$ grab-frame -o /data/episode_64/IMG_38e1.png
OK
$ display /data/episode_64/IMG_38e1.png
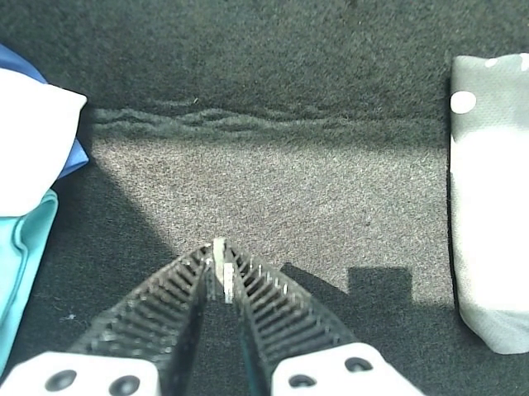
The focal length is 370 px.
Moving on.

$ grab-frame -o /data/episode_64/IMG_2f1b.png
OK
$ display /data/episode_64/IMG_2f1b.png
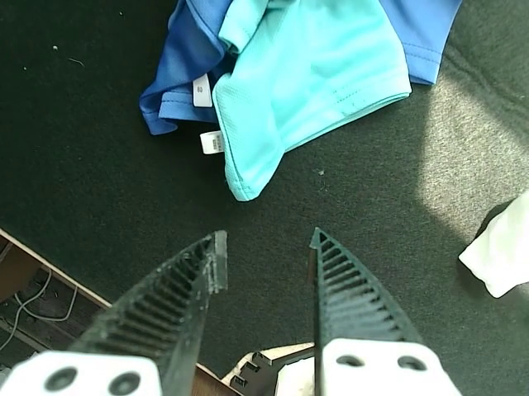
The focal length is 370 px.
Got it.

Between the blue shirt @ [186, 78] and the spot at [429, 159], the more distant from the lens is the spot at [429, 159].
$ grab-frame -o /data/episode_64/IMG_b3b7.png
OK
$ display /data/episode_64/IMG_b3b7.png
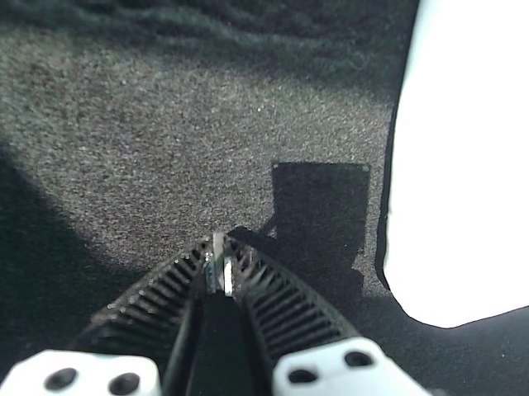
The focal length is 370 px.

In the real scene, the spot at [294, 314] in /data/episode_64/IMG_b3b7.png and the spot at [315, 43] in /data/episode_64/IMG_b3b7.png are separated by 8.5 centimetres, point to point.
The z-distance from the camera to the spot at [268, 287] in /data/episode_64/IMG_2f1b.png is 28.0 centimetres.
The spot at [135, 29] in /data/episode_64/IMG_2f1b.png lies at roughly 24.9 centimetres from the camera.
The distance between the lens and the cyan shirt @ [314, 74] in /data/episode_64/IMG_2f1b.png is 22.3 centimetres.
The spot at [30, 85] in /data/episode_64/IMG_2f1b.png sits 26.3 centimetres from the camera.
